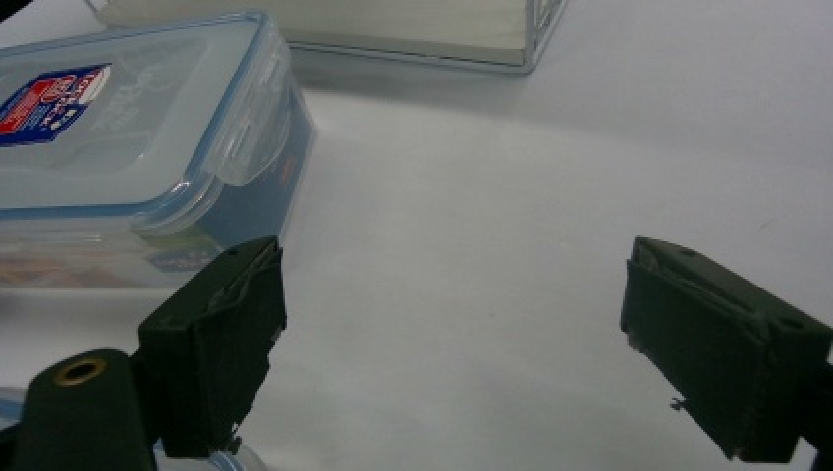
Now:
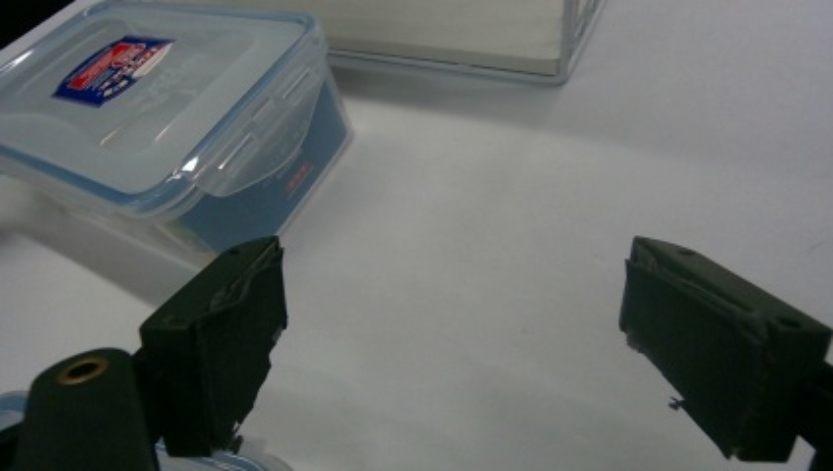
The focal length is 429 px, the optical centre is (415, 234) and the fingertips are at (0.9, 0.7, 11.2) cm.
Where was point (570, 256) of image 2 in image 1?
[551, 246]
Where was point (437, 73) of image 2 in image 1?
[404, 65]
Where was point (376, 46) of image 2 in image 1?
[339, 39]
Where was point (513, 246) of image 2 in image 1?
[491, 236]
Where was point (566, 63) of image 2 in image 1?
[532, 53]
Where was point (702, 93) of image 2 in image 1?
[666, 82]
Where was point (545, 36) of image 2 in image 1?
[510, 26]
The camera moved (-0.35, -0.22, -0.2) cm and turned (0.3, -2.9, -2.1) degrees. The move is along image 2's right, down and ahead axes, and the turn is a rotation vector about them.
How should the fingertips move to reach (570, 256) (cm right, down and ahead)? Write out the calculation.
Match in image 1: (551, 246)
Lens distortion: small
With the camera's turn undone = (551, 246) rotated by (-0.3, 2.9, 2.1) degrees = (575, 254)
Shift in x = 575 - 570 = 5 px, too small to triangulate
Depth by eye ~ 17.9 cm
Right of the camera = (x - centre x) * depth / focal length = (570 - 415) * 17.9 / 429 = 6.5 cm
Down from the camera = (y - centre y) * depth / focal length = (256 - 234) * 17.9 / 429 = 0.9 cm
Offset = (right, down, depth) - fingertips = (6.5, 0.9, 17.9) - (0.9, 0.7, 11.2) = (5.6, 0.2, 6.7) cm
If I closed now, would that point be between the fingertips? no
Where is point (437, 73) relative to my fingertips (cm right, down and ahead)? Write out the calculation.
Match in image 1: (404, 65)
Lens distortion: small
With the camera's turn undone = (404, 65) rotated by (-0.3, 2.9, 2.1) degrees = (432, 68)
Shift in x = 432 - 437 = -5 px, too small to triangulate
Depth by eye ~ 26.6 cm
Right of the camera = (x - centre x) * depth / focal length = (437 - 415) * 26.6 / 429 = 1.4 cm
Down from the camera = (y - centre y) * depth / focal length = (73 - 234) * 26.6 / 429 = -10.0 cm
Offset = (right, down, depth) - fingertips = (1.4, -10.0, 26.6) - (0.9, 0.7, 11.2) = (0.5, -10.7, 15.4) cm
If I closed now, would that point be between the fingertips? no
